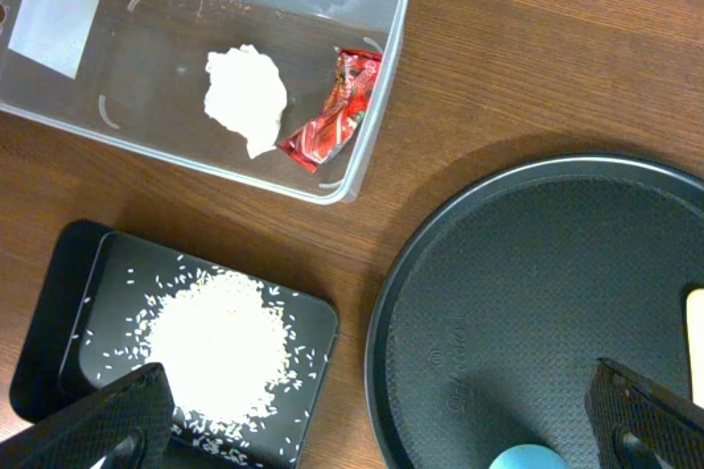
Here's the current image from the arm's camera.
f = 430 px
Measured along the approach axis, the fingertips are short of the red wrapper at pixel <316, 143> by 30.1 centimetres.
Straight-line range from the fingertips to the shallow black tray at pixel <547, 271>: 31.1 centimetres.
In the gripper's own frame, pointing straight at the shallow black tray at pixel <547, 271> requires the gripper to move down.
